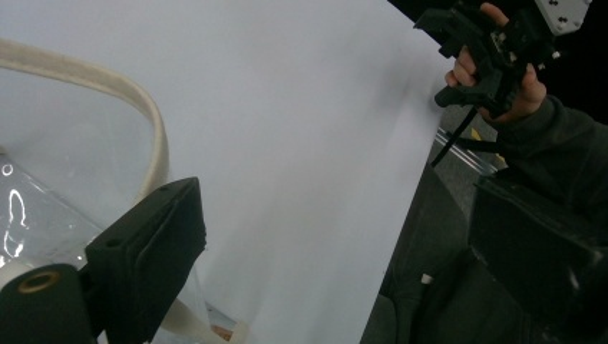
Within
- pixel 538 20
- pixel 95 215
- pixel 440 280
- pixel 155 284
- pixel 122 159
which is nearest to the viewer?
pixel 155 284

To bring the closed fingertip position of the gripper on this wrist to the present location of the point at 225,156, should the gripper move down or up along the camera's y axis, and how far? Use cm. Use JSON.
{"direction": "up", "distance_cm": 2.3}

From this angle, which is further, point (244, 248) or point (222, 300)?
point (244, 248)

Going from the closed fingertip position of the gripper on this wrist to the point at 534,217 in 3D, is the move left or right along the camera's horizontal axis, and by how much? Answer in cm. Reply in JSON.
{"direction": "right", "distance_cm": 4.3}

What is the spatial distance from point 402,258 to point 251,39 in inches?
16.23

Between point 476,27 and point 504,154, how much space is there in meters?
0.201

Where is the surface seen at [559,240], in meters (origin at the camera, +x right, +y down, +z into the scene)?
(0.053, 0.014, 0.064)

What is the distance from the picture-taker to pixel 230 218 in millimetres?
296

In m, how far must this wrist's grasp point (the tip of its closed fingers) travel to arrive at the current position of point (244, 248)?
0.201

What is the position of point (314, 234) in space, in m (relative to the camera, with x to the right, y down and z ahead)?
(0.011, 0.065, 0.325)

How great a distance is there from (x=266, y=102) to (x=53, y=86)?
7.76 inches

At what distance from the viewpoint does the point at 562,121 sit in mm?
407

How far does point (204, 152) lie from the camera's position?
0.309m

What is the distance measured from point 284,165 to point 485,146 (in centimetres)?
134.9

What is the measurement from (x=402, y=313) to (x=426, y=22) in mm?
411

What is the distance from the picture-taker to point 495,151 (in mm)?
1378

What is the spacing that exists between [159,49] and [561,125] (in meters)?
0.503

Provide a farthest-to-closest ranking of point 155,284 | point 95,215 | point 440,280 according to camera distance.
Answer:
point 440,280
point 95,215
point 155,284

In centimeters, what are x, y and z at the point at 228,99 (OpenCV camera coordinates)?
(-8.3, -7.9, 33.9)

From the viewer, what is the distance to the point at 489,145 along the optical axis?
1.384 metres

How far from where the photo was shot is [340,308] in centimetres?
30.8

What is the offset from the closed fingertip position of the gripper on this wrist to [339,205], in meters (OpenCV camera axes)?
(0.029, 0.030, 0.234)

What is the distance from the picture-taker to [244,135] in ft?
1.090

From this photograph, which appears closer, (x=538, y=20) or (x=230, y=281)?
(x=230, y=281)

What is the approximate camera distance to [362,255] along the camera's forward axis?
338 millimetres

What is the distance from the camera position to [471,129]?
5.006 feet

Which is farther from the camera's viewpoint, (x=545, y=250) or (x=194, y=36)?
(x=194, y=36)
